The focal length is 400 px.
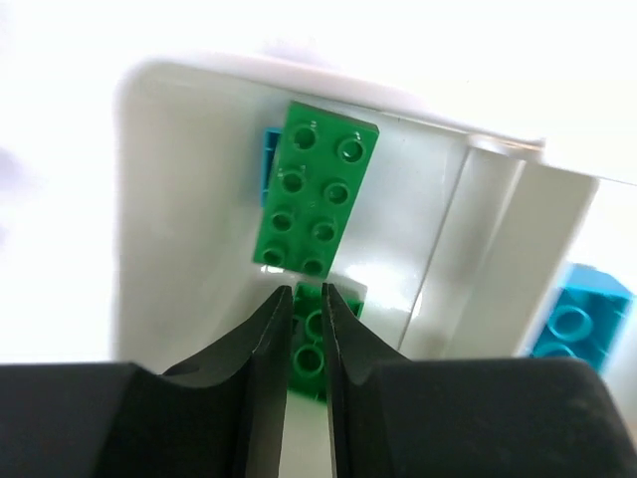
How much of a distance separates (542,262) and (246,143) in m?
0.126

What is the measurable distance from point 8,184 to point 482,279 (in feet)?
0.807

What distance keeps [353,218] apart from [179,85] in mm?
96

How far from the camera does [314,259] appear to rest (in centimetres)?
13.8

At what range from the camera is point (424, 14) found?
14.2 centimetres

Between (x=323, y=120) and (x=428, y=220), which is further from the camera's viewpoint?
(x=428, y=220)

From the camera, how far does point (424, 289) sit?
177 millimetres

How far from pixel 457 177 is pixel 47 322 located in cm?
25.0

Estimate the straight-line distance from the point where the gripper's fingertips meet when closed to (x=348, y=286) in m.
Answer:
0.039

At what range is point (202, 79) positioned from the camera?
0.169m

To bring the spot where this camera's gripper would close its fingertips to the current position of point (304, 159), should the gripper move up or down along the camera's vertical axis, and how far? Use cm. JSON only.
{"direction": "up", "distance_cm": 4.6}

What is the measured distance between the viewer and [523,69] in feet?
0.462

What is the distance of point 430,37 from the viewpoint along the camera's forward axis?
14.4cm

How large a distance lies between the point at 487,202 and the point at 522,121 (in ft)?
0.106

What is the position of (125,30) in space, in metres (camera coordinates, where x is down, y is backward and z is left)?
(-0.092, -0.168, 0.084)

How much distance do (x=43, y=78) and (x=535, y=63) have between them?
0.214 metres

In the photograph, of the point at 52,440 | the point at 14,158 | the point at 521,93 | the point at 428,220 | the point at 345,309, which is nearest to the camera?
the point at 52,440

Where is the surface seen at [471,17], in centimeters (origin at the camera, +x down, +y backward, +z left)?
(-8.1, -14.0, -5.4)

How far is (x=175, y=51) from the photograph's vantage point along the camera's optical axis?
0.548ft

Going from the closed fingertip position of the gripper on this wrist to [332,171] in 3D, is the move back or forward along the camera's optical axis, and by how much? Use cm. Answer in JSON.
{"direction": "back", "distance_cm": 2.2}

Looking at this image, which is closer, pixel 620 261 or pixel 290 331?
pixel 290 331

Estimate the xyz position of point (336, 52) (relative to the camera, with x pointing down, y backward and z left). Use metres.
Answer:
(-0.074, -0.153, -0.006)

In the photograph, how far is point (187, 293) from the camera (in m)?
0.207

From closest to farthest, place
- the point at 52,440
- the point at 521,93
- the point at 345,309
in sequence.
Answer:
the point at 52,440 → the point at 345,309 → the point at 521,93

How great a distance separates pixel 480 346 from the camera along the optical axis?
0.521 ft

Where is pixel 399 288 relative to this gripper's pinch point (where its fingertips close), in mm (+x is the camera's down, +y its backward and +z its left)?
(2, -30, -41)

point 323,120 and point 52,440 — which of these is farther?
point 323,120
